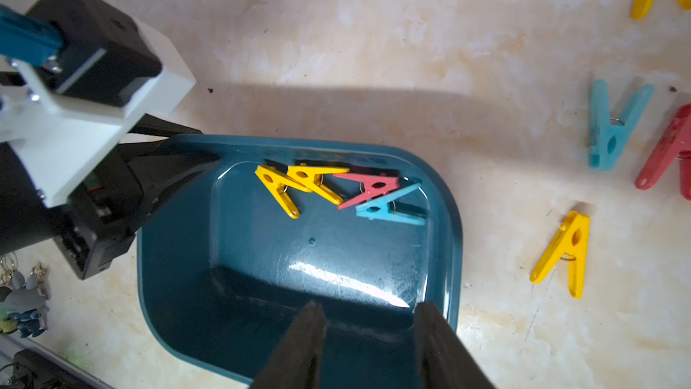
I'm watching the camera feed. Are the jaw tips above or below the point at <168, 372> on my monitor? above
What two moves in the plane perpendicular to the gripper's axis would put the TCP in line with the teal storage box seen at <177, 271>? 17.4cm left, then 8.7cm down
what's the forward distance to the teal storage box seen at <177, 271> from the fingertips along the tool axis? 11.0cm
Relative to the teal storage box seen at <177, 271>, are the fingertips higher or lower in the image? lower
